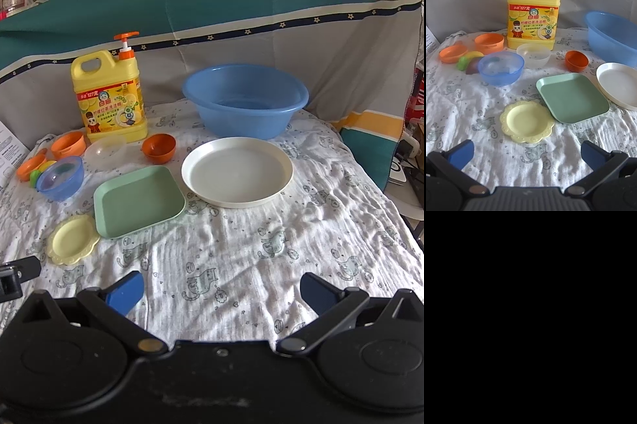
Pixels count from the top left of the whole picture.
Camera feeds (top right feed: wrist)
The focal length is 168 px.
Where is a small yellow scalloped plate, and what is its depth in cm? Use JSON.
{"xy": [526, 121], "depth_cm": 31.5}
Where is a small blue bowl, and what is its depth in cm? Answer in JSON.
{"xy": [501, 68], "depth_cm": 42.5}
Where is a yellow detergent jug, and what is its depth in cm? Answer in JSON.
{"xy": [533, 16], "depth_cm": 43.4}
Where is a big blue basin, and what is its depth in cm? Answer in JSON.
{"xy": [619, 37], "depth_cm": 57.5}
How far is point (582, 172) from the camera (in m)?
0.243
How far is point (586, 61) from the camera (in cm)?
43.4
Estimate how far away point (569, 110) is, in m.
0.342
